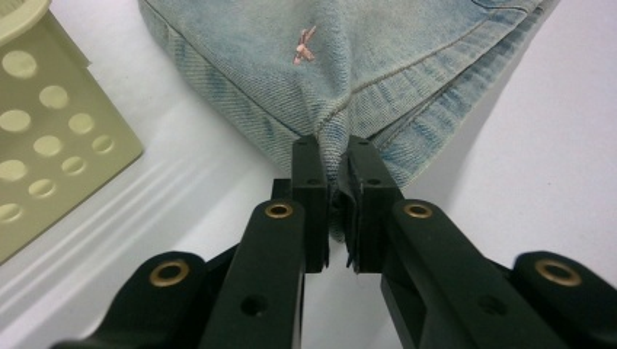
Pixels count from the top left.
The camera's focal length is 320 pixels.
For this image, is the spot at pixel (514, 42) less than 0.3 metres away from the camera?
(A) Yes
(B) No
=> A
How far would I have to move to get from the spot at pixel (79, 125) to the spot at pixel (496, 227) in a straight line?
(A) 0.318 metres
(B) 0.109 metres
(C) 0.544 metres
(D) 0.186 metres
=> D
how far away is the spot at pixel (18, 74) from the camera in this shot
(A) 0.054 metres
(B) 0.218 metres
(C) 0.027 metres
(D) 0.108 metres
=> D
